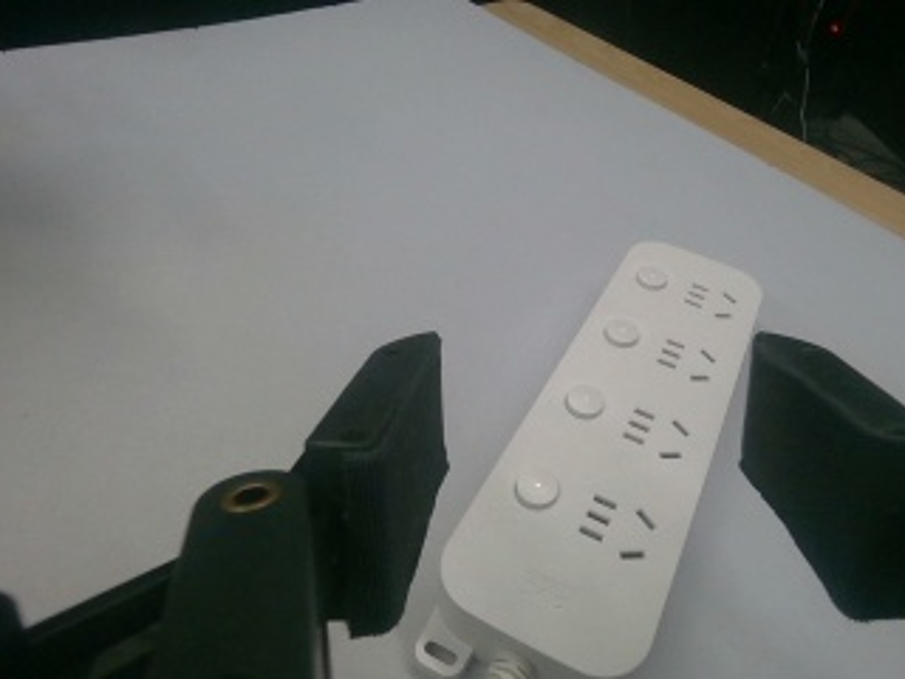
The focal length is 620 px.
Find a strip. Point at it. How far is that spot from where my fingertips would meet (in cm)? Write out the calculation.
Where the fingertips would meet: pixel (576, 375), depth: about 11.2 cm
Strip: pixel (623, 454), depth: about 22.1 cm
Ahead = object depth - fingertip depth = 22.1 - 11.2 = 10.9 cm
Right of the fingertips: about 2.5 cm
Down from the fingertips: about 3.5 cm
Total distance = sqrt(ahead^2 + right^2 + down^2) = sqrt(10.9^2 + 2.5^2 + 3.5^2) = 11.7 cm
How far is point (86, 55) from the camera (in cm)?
45.6
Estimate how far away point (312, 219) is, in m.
0.349
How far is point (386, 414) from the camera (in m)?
0.076
